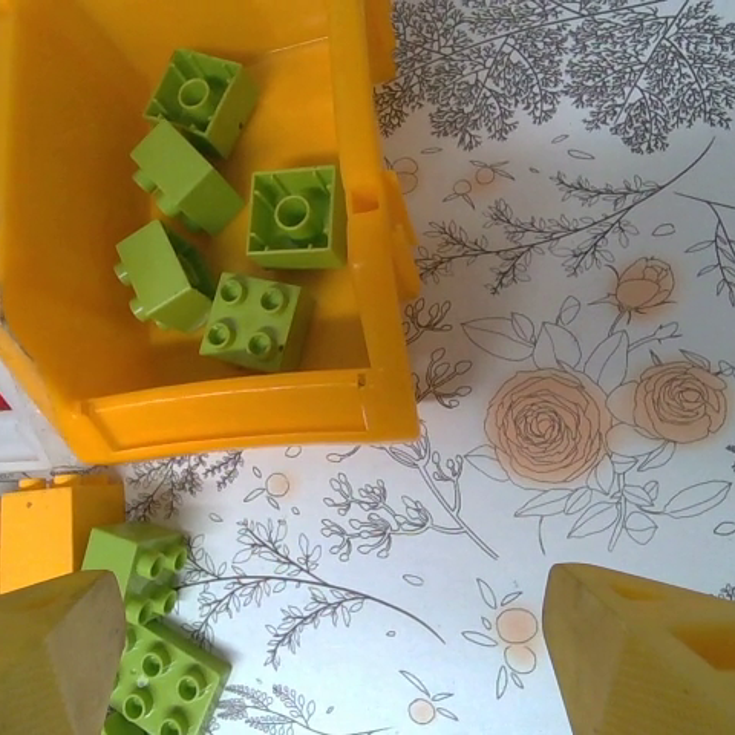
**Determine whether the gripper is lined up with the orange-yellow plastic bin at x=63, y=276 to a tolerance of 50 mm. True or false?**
False.

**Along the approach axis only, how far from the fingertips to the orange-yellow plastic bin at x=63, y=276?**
0.122 m.

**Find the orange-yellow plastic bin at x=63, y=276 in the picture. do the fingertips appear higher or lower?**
Lower.

